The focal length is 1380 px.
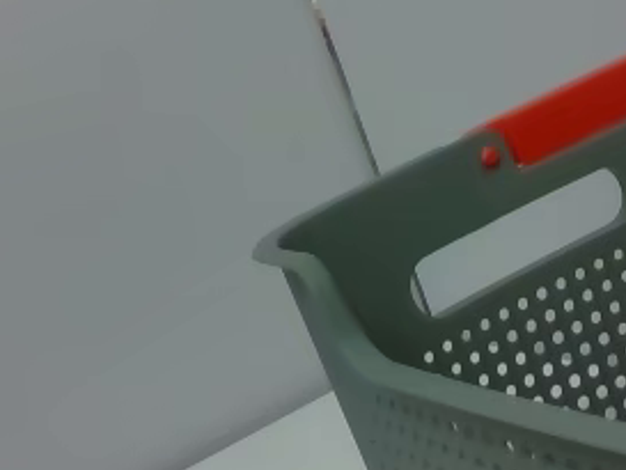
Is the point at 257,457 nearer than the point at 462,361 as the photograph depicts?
No

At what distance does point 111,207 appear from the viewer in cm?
88.0

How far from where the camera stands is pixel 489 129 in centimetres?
58.7

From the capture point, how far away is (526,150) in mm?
592

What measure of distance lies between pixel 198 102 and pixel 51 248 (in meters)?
0.134

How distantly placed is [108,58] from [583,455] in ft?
1.884

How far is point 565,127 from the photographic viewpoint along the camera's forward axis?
598 millimetres

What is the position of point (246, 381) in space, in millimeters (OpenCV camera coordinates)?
(-44, 98, 923)

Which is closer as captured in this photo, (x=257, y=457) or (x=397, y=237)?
(x=397, y=237)

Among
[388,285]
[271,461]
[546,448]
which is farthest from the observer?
[271,461]

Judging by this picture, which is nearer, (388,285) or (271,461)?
(388,285)

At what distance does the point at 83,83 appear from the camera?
2.846 ft

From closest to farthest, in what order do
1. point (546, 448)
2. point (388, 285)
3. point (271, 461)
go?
point (546, 448) < point (388, 285) < point (271, 461)

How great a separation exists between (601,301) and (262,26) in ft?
1.233

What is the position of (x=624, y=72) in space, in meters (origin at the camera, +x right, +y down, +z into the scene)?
(0.135, -0.071, 0.606)

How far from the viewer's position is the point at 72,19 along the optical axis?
861 millimetres

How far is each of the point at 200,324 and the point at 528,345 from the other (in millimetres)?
355

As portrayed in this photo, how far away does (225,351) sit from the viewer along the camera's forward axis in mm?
916

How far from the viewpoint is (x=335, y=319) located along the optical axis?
46.4cm

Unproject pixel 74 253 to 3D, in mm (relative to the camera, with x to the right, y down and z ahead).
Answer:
(-151, 12, 874)

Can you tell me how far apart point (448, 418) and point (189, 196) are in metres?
0.503

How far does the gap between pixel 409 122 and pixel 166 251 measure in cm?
17.9

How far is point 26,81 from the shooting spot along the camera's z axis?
0.854 m
